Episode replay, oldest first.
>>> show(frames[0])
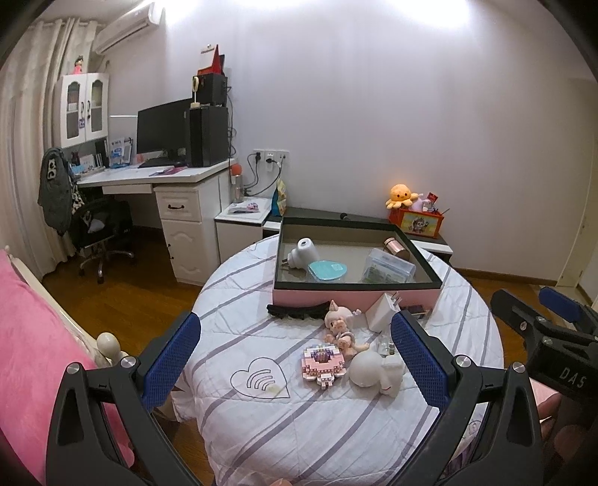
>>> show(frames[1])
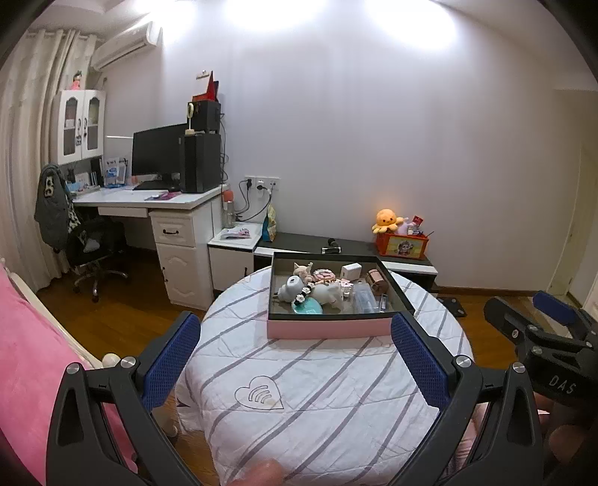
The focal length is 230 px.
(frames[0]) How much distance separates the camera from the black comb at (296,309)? It's 0.330 m away.
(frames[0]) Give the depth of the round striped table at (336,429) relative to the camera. Around 0.183 m.
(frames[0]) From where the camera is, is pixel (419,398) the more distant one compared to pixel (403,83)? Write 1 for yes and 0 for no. 0
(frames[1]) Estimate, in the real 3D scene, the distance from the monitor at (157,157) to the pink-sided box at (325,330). Roughly 1.653 m.
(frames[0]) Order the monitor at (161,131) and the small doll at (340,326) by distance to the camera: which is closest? The small doll is nearer.
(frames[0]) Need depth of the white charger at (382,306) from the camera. Roughly 0.310 m from the viewpoint.
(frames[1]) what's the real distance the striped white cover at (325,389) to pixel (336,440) I get 0.089 m.
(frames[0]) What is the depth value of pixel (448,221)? Maybe 1.448 m.
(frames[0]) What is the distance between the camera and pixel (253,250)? It's roughly 0.495 m from the lens.
